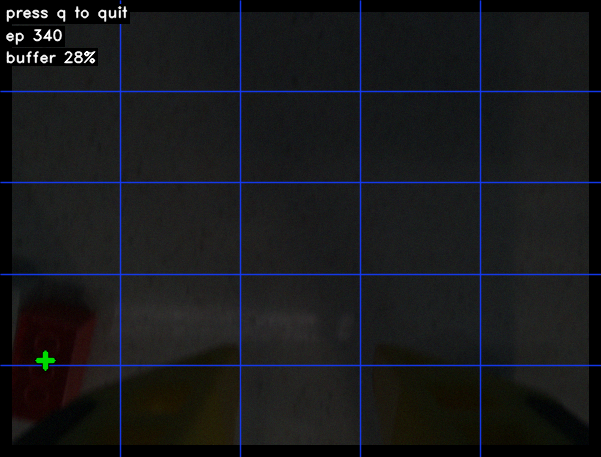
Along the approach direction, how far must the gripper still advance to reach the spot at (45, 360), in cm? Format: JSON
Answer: {"result_cm": 7.2}
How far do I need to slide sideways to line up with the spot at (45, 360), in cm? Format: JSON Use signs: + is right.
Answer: {"right_cm": -14.3}
